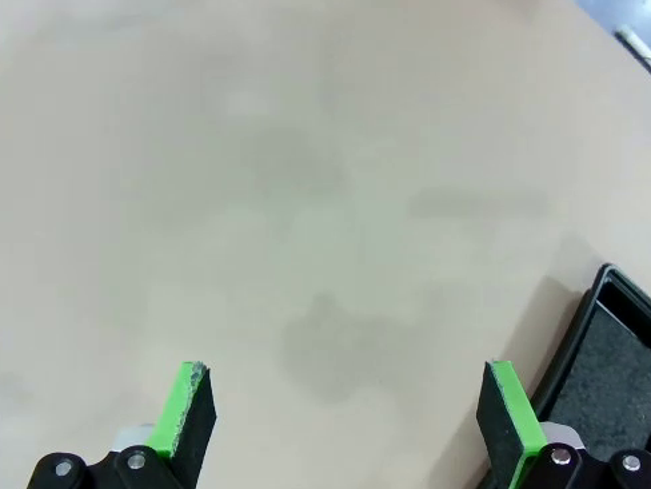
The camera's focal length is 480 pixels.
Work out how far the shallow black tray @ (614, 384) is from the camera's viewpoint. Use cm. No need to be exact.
27 cm.
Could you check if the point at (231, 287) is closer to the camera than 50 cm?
Yes.
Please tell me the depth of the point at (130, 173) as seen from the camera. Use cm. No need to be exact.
26 cm.
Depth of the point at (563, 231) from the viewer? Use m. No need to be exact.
0.29 m.
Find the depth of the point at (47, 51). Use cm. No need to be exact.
26 cm.
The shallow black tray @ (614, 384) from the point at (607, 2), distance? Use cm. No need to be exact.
147 cm.
